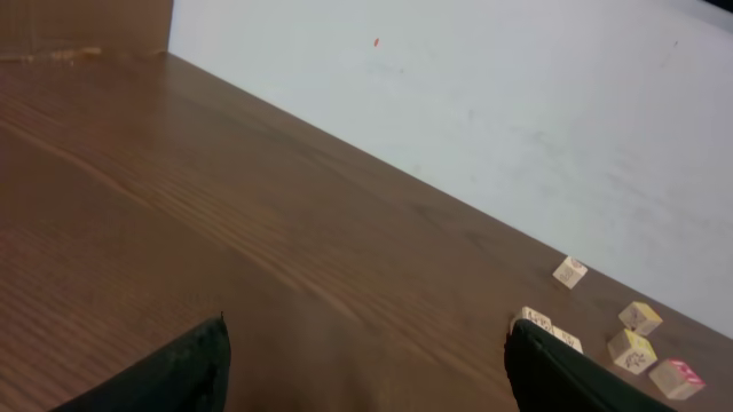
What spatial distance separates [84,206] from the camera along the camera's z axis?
31.3 centimetres

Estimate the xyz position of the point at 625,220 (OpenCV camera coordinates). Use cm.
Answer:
(38.6, 2.0, 55.6)

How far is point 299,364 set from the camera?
27.1 cm

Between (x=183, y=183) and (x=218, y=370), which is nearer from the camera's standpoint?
(x=218, y=370)

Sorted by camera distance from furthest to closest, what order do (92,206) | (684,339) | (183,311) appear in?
(684,339), (92,206), (183,311)

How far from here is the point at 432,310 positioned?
1.223 ft

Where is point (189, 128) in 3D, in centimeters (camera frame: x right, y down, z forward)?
(-23.4, -10.2, 48.1)

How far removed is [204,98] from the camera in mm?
565

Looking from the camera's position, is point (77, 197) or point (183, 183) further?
point (183, 183)

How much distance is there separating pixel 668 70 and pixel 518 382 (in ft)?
1.840

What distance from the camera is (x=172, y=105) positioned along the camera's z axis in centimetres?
51.1

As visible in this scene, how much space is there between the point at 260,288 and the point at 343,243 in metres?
0.116

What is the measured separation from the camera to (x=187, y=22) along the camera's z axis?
632 millimetres

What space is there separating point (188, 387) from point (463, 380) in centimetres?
28.9

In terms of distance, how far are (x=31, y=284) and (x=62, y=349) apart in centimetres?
5.8

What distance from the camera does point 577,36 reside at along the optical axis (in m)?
0.485

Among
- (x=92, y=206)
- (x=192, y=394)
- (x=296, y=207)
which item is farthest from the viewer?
(x=296, y=207)

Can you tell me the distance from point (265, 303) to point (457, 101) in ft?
1.354

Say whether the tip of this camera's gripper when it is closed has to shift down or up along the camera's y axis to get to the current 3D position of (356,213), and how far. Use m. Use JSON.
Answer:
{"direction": "up", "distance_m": 0.025}

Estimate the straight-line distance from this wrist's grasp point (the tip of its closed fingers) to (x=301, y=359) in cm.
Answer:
20.3

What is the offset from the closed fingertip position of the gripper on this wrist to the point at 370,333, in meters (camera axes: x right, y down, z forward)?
(0.002, 0.075, 0.224)

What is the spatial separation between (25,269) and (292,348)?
0.190m

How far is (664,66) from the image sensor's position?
0.472m

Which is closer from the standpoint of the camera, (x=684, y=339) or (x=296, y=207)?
(x=296, y=207)

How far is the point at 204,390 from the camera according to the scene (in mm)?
83

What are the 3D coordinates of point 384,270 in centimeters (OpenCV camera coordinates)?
(1.5, 6.8, 39.6)

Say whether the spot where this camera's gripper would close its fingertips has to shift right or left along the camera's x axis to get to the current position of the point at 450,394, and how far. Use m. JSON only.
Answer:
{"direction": "right", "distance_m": 0.066}
